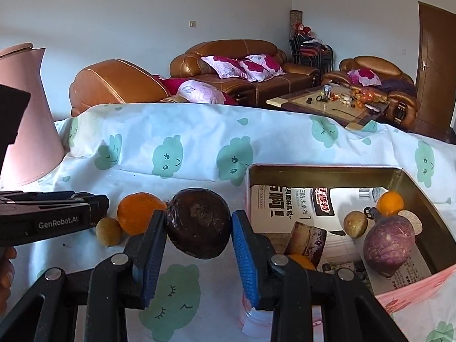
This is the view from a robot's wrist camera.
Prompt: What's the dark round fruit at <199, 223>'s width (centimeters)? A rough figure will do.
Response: 3 centimeters

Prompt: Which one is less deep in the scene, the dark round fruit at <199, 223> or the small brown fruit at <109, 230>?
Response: The dark round fruit

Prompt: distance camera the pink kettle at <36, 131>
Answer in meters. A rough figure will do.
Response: 0.29 meters

